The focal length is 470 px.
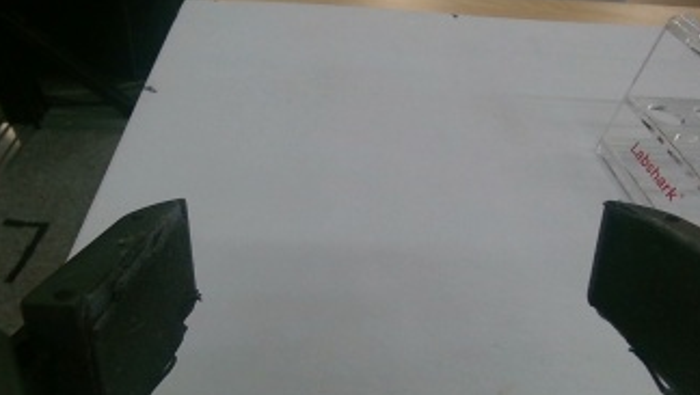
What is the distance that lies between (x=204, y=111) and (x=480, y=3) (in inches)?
12.10

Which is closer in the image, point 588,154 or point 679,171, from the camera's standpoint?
point 679,171

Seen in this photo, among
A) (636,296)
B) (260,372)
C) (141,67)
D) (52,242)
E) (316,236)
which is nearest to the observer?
(636,296)

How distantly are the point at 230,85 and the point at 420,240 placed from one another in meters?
0.147

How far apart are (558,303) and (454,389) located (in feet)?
0.194

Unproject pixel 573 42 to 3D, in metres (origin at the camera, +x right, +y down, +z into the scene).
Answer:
(0.166, -0.116, 0.355)

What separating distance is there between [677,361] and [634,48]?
1.136 feet

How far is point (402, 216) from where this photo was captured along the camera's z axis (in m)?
0.207

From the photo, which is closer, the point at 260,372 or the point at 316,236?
the point at 260,372

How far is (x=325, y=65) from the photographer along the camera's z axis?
29.6 centimetres

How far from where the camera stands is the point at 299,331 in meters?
0.161

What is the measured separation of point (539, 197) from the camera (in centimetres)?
22.6

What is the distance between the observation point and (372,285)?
0.179 meters

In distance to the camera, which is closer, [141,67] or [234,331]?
[234,331]

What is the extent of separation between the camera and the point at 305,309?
16.8 cm

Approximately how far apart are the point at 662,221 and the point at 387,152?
6.32 inches

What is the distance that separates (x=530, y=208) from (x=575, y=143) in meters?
0.068

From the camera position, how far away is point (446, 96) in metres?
0.284

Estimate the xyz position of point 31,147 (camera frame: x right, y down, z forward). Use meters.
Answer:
(-0.819, -0.128, 1.190)

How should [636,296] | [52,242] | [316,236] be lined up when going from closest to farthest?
[636,296], [316,236], [52,242]

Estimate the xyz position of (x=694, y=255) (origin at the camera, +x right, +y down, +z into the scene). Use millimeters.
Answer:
(57, 10, 77)

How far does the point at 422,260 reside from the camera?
0.626 feet

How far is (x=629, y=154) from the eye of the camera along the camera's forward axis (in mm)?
242
